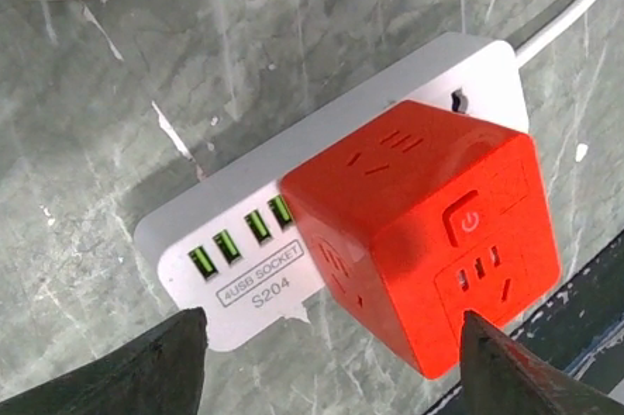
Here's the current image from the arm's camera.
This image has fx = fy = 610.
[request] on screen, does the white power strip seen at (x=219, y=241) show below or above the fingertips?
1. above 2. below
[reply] 1
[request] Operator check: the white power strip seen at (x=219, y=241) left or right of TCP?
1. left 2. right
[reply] 1
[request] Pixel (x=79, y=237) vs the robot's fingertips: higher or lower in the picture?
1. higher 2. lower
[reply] 1
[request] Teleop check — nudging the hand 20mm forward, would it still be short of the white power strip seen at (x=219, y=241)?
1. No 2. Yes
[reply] 2
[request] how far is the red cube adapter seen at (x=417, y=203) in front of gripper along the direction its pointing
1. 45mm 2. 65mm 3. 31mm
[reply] 3
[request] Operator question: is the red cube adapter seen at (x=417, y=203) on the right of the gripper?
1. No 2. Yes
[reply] 2
